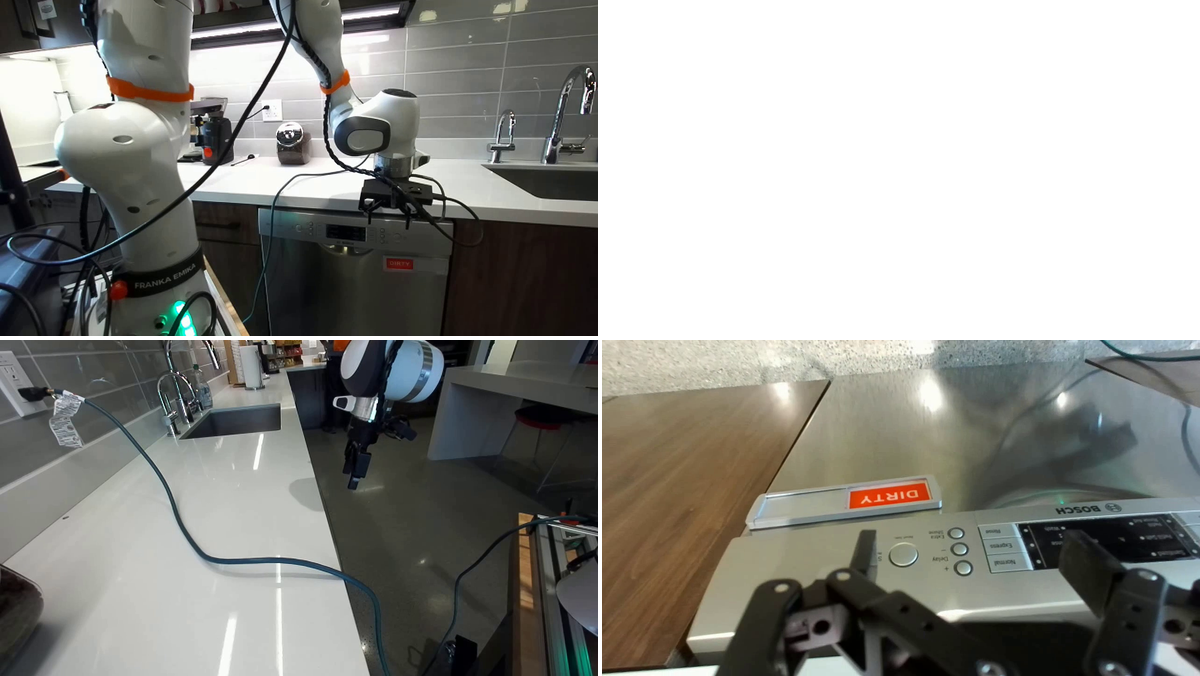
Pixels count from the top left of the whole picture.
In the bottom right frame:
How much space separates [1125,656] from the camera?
0.235 ft

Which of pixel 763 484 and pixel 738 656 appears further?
pixel 763 484

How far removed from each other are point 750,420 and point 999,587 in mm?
529

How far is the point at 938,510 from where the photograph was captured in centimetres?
30.6

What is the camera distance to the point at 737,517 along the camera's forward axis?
1.146 feet

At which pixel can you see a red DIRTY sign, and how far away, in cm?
(889, 495), 32.5 cm

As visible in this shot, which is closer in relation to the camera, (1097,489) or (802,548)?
(802,548)

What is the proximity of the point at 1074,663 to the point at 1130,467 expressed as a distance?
13.34 inches

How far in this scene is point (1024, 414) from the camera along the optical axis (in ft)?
1.624

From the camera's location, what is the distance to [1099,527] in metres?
0.258

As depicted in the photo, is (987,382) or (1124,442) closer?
(1124,442)

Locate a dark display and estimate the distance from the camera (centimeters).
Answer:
(1139, 538), 24.7 centimeters

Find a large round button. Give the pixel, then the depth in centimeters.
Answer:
(903, 554), 25.0 centimeters

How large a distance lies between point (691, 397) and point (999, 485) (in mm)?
709

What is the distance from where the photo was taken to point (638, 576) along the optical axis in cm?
28.6

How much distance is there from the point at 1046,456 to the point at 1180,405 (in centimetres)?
30.4

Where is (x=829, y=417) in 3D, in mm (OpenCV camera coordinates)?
(-114, -145, 541)

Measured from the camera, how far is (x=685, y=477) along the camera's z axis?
43.1 cm

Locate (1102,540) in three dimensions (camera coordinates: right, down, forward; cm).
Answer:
(14.4, 2.3, 24.7)

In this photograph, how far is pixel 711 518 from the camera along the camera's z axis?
1.156ft
